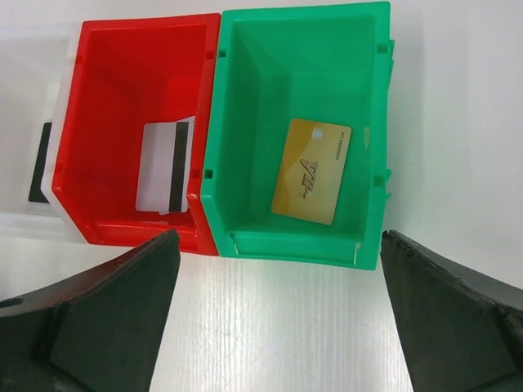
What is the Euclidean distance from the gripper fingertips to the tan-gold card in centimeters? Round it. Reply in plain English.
Straight-line range from the fingertips to the tan-gold card: 17 centimeters.
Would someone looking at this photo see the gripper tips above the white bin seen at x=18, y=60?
No.
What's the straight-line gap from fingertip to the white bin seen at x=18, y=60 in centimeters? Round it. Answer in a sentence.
The distance from the fingertips to the white bin is 34 centimeters.
